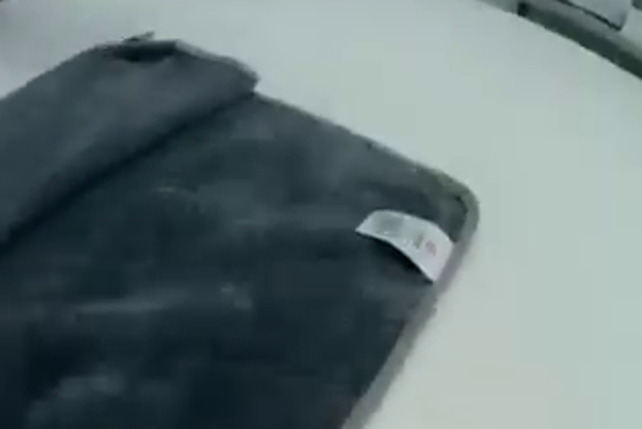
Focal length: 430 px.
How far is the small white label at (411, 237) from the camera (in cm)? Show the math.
True size ≈ 5.1 cm
Opposite edges: (373, 212), (447, 262)
Size in the image = √((447 - 373)² + (262 - 212)²) = 89 px
Distance = focal length × true size / size in the image = 430 × 5.1 / 89 = 24.6 cm
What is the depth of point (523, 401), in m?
0.177
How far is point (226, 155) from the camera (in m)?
0.270
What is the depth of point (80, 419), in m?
0.148
